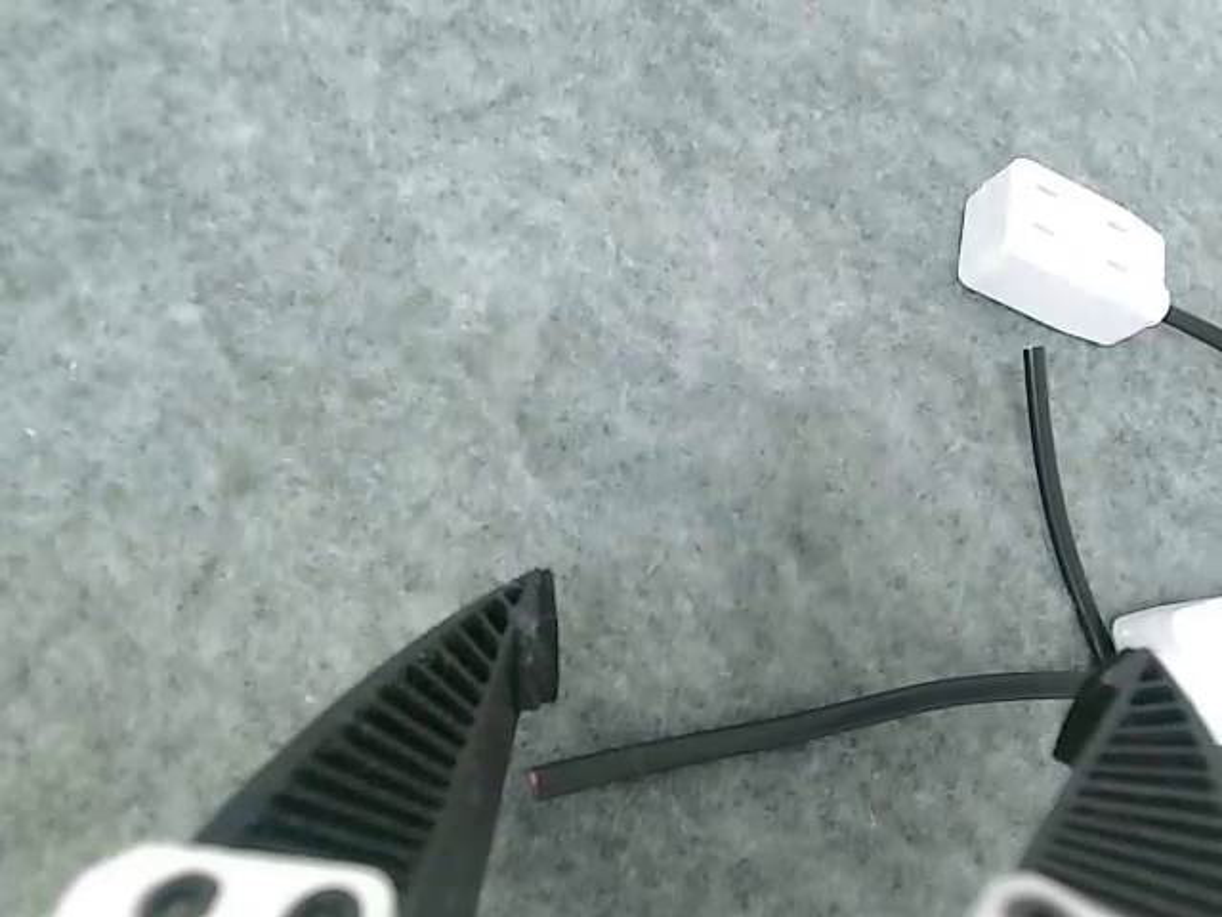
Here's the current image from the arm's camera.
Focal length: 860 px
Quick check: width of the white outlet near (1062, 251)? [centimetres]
roughly 3.3 centimetres

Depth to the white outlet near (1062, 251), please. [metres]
0.206 metres or so.

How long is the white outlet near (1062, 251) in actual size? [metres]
Somewhere around 0.054 metres.

